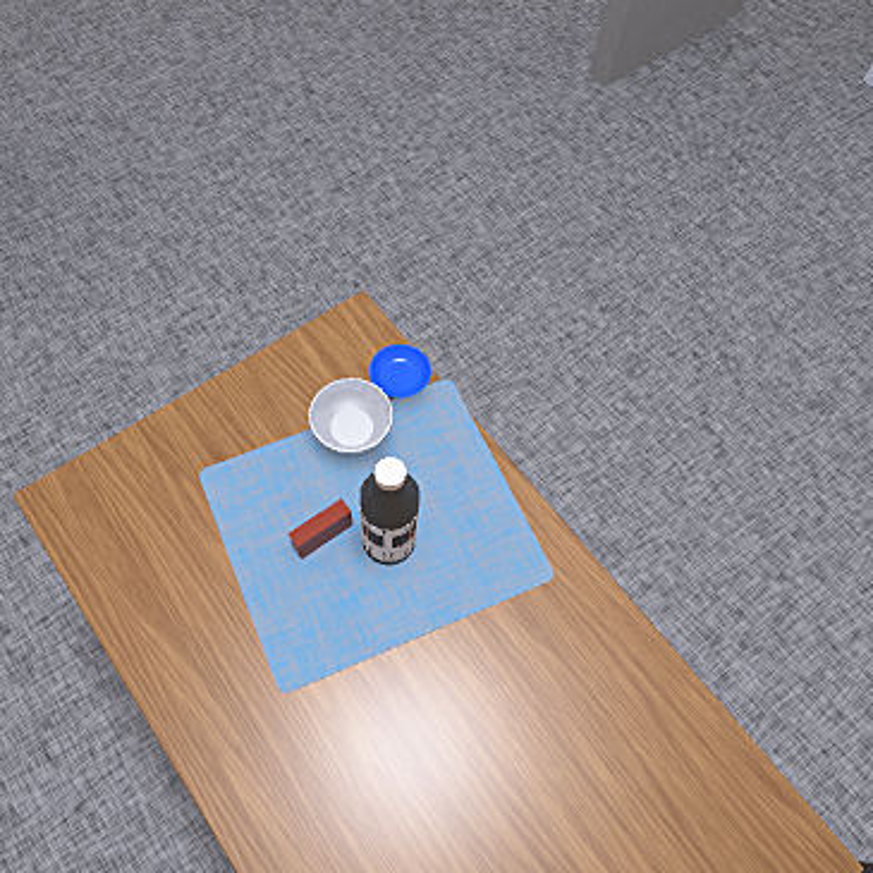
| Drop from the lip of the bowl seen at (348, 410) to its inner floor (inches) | 1.3 inches |
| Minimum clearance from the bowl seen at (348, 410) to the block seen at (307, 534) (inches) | 2.6 inches |
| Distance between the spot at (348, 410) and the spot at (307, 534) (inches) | 7.6 inches |
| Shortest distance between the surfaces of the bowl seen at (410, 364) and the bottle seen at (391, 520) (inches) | 6.0 inches |
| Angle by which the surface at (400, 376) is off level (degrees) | 1 deg |
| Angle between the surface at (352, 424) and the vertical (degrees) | 90 deg |
